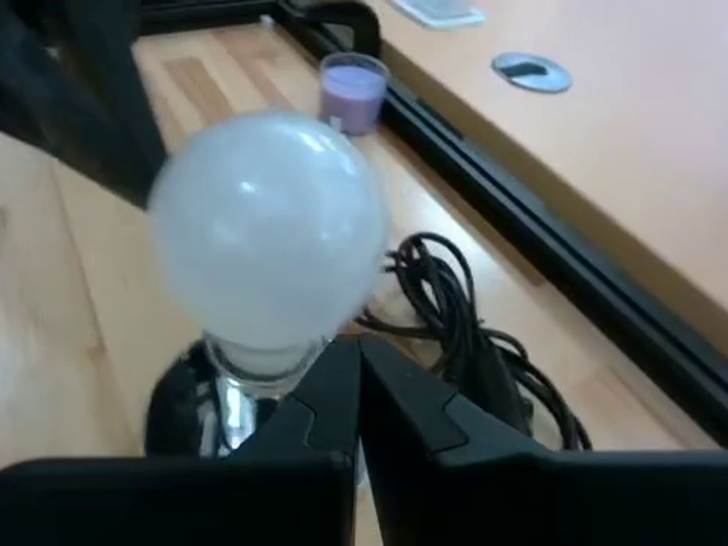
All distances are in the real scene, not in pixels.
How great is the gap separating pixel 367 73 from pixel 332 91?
35 mm

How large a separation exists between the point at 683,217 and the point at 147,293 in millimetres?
347

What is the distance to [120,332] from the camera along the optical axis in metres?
0.236

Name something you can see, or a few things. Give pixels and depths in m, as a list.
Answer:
- bulb [267,228]: 0.114 m

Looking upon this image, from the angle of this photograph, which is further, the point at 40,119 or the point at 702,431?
the point at 702,431

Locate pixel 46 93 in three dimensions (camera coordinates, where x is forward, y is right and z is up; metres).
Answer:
(0.120, -0.081, 0.046)

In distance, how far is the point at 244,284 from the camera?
118 mm

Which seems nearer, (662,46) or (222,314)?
(222,314)

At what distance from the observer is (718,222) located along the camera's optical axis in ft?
1.159

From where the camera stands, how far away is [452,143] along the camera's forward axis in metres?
0.361

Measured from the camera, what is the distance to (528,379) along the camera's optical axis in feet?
0.775

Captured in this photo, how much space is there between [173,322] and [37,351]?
0.064 meters

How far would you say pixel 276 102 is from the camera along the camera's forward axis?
1.316 feet

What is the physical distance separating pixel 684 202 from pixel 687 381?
0.549 feet

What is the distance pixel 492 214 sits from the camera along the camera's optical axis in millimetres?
328

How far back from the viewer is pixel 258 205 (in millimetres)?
114

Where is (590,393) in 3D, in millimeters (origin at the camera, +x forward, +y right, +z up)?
(253, 111, -60)

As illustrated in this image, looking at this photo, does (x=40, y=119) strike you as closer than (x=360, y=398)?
No
